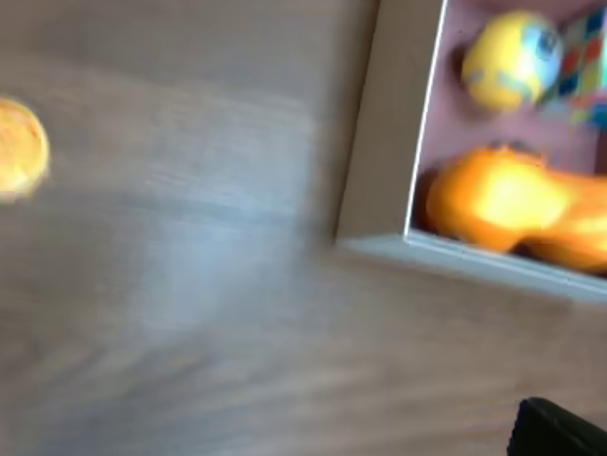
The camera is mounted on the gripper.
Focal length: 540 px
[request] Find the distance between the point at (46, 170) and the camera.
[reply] 11.5 inches
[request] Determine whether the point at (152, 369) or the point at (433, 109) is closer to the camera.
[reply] The point at (152, 369)
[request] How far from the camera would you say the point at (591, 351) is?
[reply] 15.7 inches
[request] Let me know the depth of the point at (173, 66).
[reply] 12.6 inches
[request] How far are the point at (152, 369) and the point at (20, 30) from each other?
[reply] 8.3 inches
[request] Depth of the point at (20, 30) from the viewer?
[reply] 11.6 inches
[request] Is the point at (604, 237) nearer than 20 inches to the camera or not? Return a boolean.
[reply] True
